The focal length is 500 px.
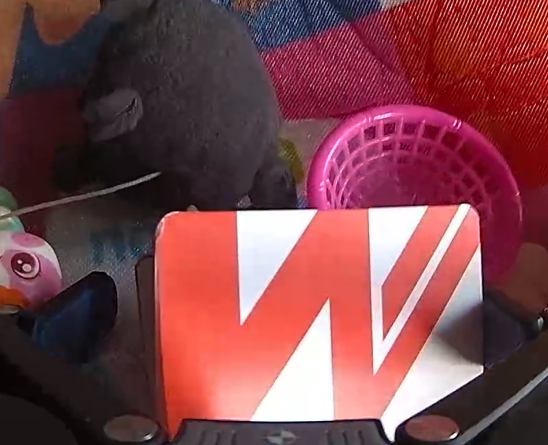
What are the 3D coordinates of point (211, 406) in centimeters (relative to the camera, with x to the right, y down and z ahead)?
(-1.1, 3.3, 8.7)

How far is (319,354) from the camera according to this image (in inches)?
3.56

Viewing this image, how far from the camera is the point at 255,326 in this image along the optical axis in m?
0.088

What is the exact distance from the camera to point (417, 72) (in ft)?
0.714

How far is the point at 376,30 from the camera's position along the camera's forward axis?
0.219 metres

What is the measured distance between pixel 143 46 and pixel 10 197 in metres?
0.075

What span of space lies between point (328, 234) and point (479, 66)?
0.497ft

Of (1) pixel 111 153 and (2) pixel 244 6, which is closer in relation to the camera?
(1) pixel 111 153

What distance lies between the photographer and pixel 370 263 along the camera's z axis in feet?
0.316

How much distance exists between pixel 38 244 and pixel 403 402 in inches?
4.80

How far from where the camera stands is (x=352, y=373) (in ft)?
0.303

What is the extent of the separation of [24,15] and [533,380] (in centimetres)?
30.4

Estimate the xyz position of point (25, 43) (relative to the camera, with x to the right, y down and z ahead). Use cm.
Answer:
(-13.9, -9.5, 24.7)

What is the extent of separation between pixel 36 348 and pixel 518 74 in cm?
20.7

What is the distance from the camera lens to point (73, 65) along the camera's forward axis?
23.9 centimetres

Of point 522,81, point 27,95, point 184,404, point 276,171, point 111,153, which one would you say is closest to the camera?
point 184,404

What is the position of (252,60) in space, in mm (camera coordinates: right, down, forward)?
(-7, -54, 167)

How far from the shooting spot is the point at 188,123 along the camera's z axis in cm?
15.0

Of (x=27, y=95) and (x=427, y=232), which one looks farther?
(x=27, y=95)

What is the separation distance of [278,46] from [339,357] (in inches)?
7.12

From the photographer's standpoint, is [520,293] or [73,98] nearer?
[520,293]

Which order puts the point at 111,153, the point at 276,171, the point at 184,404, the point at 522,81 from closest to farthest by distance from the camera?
the point at 184,404
the point at 111,153
the point at 276,171
the point at 522,81

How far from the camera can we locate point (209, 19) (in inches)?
6.40
